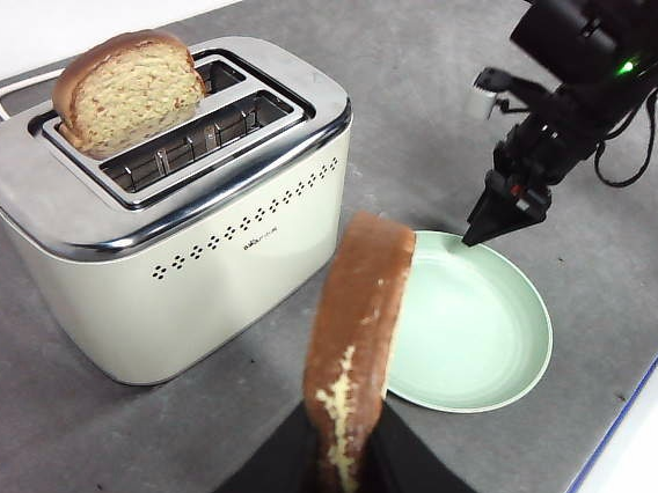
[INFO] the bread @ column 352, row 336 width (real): 0.015 m
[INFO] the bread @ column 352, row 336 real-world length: 0.054 m
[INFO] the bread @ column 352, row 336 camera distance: 0.092 m
